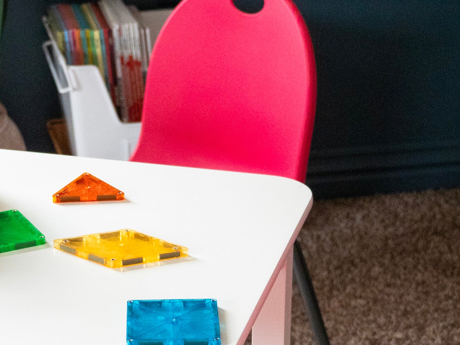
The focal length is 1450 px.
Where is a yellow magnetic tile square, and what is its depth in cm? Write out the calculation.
Position in the image: (120, 248)
Opposite edges: (54, 245), (186, 251)
Size in the image = √((186 − 54)² + (251 − 245)²) = 132 px
Actual size ≈ 11.8 cm
Distance from the camera = focal length × actual size ÷ size in the image = 1450 × 11.8 ÷ 132 = 129.6 cm
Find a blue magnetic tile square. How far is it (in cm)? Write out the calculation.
Position in the image: (173, 323)
Opposite edges: (125, 324), (218, 323)
Size in the image = √((218 − 125)² + (324 − 323)²) = 93 px
Actual size ≈ 7.6 cm
Distance from the camera = focal length × actual size ÷ size in the image = 1450 × 7.6 ÷ 93 = 118.5 cm
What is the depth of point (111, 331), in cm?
119.6
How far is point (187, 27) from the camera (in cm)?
168.8
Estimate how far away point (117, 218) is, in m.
1.356
